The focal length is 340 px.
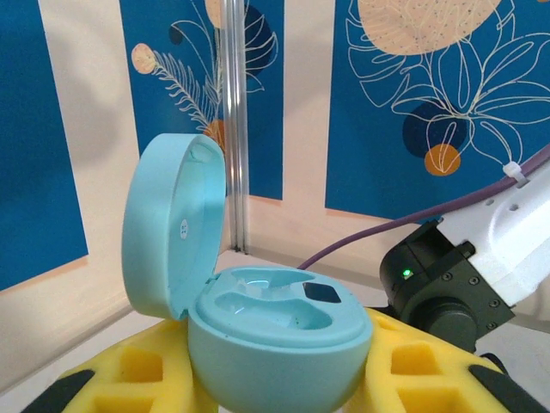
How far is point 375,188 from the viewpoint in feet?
2.331

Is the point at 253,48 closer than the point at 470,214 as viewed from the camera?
No

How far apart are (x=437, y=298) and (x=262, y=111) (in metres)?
0.658

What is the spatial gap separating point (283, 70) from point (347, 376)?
75.3cm

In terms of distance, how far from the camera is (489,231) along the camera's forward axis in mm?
210

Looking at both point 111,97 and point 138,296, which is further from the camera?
point 111,97

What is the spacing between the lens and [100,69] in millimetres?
525

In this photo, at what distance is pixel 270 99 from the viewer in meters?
0.776

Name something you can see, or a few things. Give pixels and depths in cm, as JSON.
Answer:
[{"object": "charging case", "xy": [279, 331], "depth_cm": 5.8}]

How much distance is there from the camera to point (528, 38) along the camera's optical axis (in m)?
0.525

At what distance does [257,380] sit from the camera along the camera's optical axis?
0.057 metres

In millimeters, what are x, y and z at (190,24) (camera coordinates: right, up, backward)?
(-171, 361, -672)

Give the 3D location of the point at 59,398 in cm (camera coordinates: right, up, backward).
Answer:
(-3.4, -3.1, -5.3)

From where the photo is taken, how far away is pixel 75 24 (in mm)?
481

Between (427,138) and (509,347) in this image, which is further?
(427,138)

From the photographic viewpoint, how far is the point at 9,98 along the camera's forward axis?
428mm

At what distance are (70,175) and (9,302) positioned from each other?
0.635 ft

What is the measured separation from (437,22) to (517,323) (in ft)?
1.875
